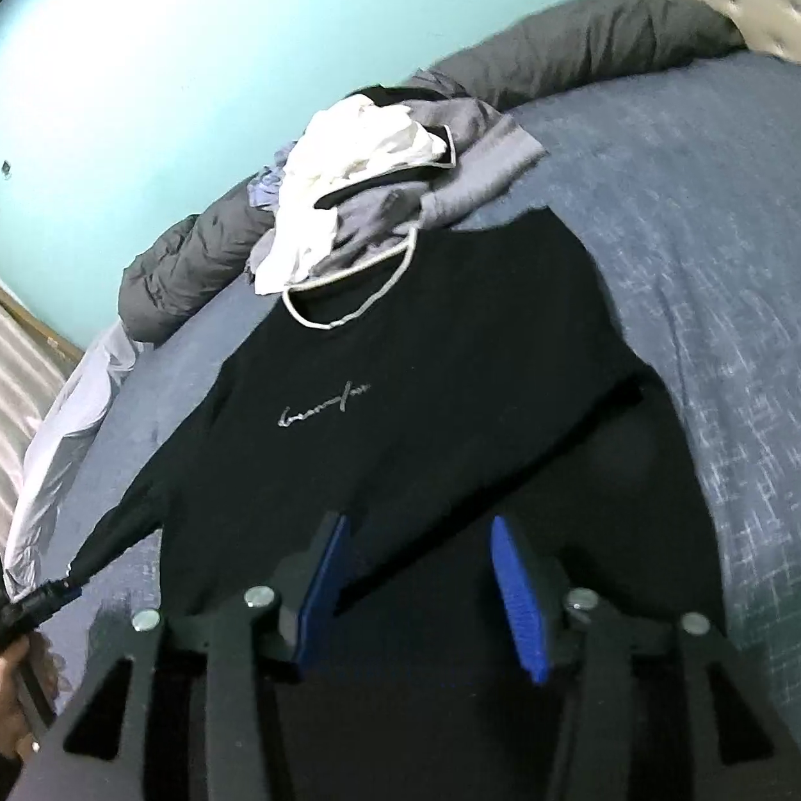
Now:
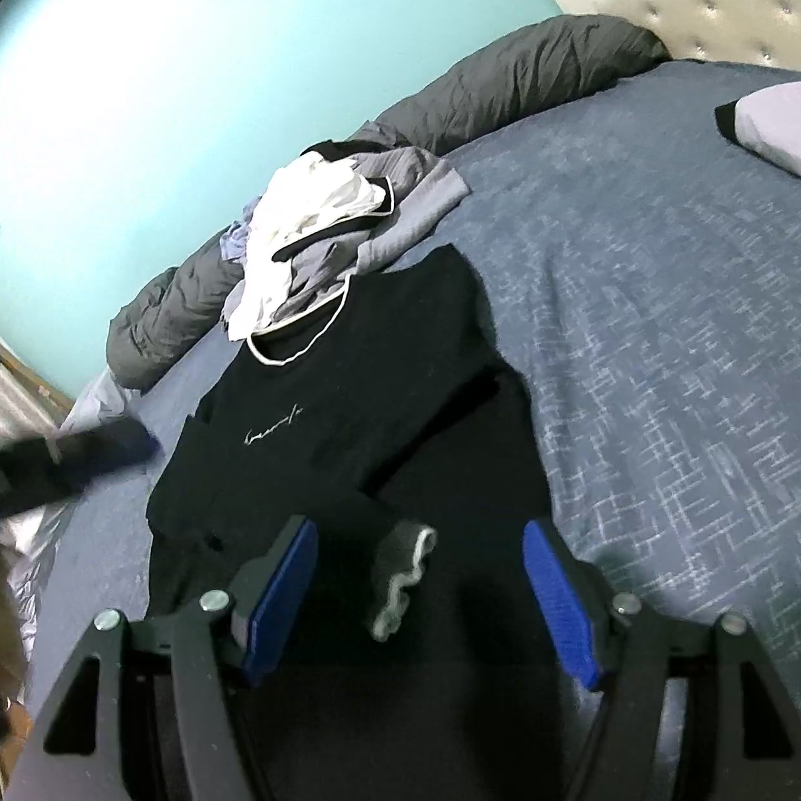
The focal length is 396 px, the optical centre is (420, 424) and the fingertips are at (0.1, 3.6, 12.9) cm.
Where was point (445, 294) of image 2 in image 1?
[547, 267]
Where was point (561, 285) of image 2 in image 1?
[693, 279]
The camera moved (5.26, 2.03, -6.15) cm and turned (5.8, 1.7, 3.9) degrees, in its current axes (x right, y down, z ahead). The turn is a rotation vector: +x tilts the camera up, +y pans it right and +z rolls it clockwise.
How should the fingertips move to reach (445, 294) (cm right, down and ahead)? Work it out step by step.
In image 1: (547, 267)
Lens distortion: too large to triangulate
Estimated depth ≈ 29.8 cm
Right of the camera ≈ 2.0 cm
Down from the camera ≈ -10.1 cm
From the fingertips = (right, down, depth) - fingertips = (2.0, -10.1, 29.8) - (0.1, 3.6, 12.9) = (1.9, -13.7, 16.9) cm
Between the fingers? no
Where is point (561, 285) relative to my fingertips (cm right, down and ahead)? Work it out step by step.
In image 1: (693, 279)
Lens distortion: too large to triangulate
Estimated depth ≈ 25.9 cm
Right of the camera ≈ 10.1 cm
Down from the camera ≈ -9.9 cm
From the fingertips = (right, down, depth) - fingertips = (10.1, -9.9, 25.9) - (0.1, 3.6, 12.9) = (10.0, -13.5, 13.0) cm
Between the fingers? no
